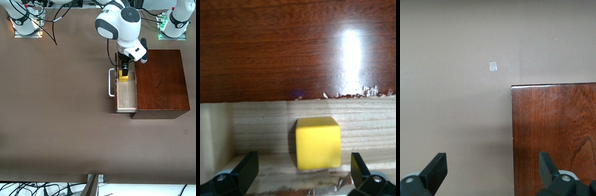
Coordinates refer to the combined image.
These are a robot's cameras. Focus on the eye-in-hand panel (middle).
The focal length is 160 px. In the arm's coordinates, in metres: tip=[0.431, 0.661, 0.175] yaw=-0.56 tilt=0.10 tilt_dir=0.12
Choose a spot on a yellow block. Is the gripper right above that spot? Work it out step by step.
Yellow block: at (318, 142)
Where the gripper would land: (306, 152)
Gap right in the picture ≈ 0.013 m
Gap up in the picture ≈ 0.012 m
Picture right, in the arm's axes = (cos(yaw), sin(yaw)) = (cos(-0.56), sin(-0.56)) = (0.847, -0.531)
Picture up, in the arm's axes = (-sin(yaw), cos(yaw)) = (0.531, 0.847)
Move = gap right × picture right + gap up × picture up = 0.013 × (0.847, -0.531) + 0.012 × (0.531, 0.847) = (0.017, 0.003) m
Goal = tip + move = (0.431, 0.661) + (0.017, 0.003) = (0.448, 0.664) m
Distance to move = √(0.017² + 0.003²) = 0.017 m
Lined up (within 0.02 m)? 0.017 < 0.02, so yes
